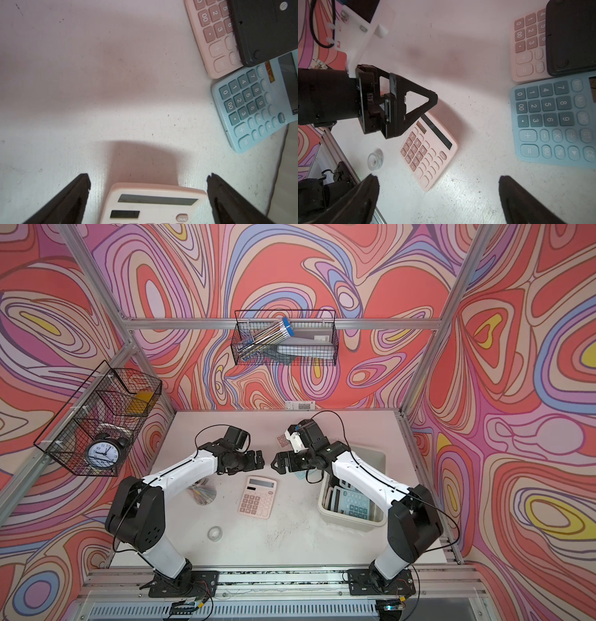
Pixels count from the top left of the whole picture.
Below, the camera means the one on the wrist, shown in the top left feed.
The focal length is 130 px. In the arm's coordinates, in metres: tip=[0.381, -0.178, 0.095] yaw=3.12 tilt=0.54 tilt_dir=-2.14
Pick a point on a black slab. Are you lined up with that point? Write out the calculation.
Black slab: at (277, 22)
Where the gripper would land: (128, 147)
Offset right in the picture ≈ 0.192 m
Offset up in the picture ≈ 0.154 m
Picture right, in the arm's axes = (cos(yaw), sin(yaw)) = (cos(3.12), sin(3.12)) = (-1.000, 0.022)
Picture up, in the arm's axes = (-sin(yaw), cos(yaw)) = (-0.022, -1.000)
Move = offset right × picture right + offset up × picture up = 0.192 × (-1.000, 0.022) + 0.154 × (-0.022, -1.000) = (-0.195, -0.150) m
Goal = tip + move = (0.381, -0.178) + (-0.195, -0.150) = (0.186, -0.328) m
Length of the move = √((-0.195)² + (-0.150)²) = 0.246 m
Lined up (within 0.02 m)? 0.246 ≥ 0.02, so no
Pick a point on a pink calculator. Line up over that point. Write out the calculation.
Pink calculator: at (152, 205)
Where the gripper would land: (128, 147)
Offset right in the picture ≈ 0.025 m
Offset up in the picture ≈ -0.063 m
Picture right, in the arm's axes = (cos(yaw), sin(yaw)) = (cos(3.12), sin(3.12)) = (-1.000, 0.022)
Picture up, in the arm's axes = (-sin(yaw), cos(yaw)) = (-0.022, -1.000)
Move = offset right × picture right + offset up × picture up = 0.025 × (-1.000, 0.022) + (-0.063) × (-0.022, -1.000) = (-0.024, 0.064) m
Goal = tip + move = (0.381, -0.178) + (-0.024, 0.064) = (0.357, -0.114) m
Length of the move = √((-0.024)² + 0.064²) = 0.068 m
Lined up already (within 0.02 m)? 0.068 ≥ 0.02, so no
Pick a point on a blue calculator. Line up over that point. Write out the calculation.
Blue calculator: at (259, 104)
Where the gripper would land: (128, 147)
Offset right in the picture ≈ 0.205 m
Offset up in the picture ≈ 0.053 m
Picture right, in the arm's axes = (cos(yaw), sin(yaw)) = (cos(3.12), sin(3.12)) = (-1.000, 0.022)
Picture up, in the arm's axes = (-sin(yaw), cos(yaw)) = (-0.022, -1.000)
Move = offset right × picture right + offset up × picture up = 0.205 × (-1.000, 0.022) + 0.053 × (-0.022, -1.000) = (-0.206, -0.048) m
Goal = tip + move = (0.381, -0.178) + (-0.206, -0.048) = (0.175, -0.226) m
Length of the move = √((-0.206)² + (-0.048)²) = 0.212 m
Lined up already (within 0.02 m)? 0.212 ≥ 0.02, so no
